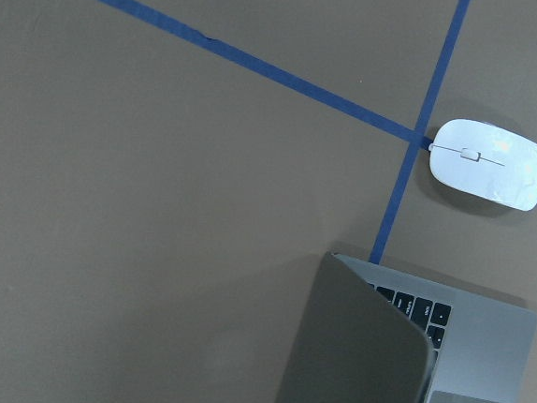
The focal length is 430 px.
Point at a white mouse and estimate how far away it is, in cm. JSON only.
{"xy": [483, 160], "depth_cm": 34.9}
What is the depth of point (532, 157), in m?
0.36
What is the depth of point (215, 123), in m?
0.31
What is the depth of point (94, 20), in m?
0.28
